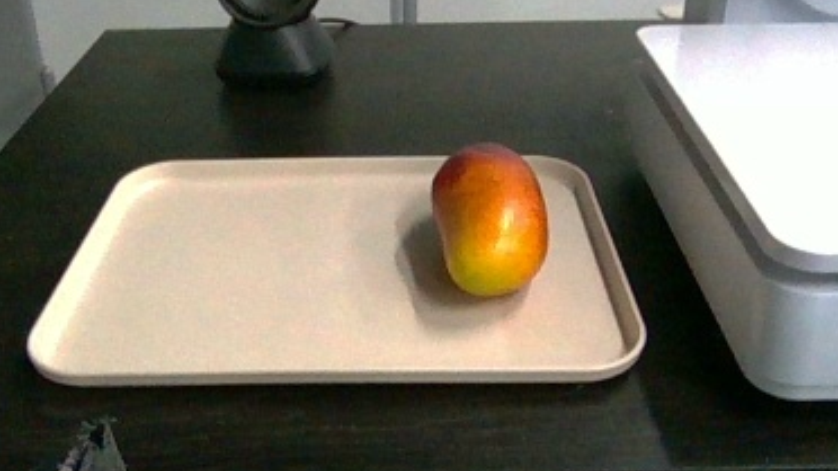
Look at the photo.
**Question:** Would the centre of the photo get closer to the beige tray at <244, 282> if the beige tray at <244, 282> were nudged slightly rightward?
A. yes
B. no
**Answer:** A

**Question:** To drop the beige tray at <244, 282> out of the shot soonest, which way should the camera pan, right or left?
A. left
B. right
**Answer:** B

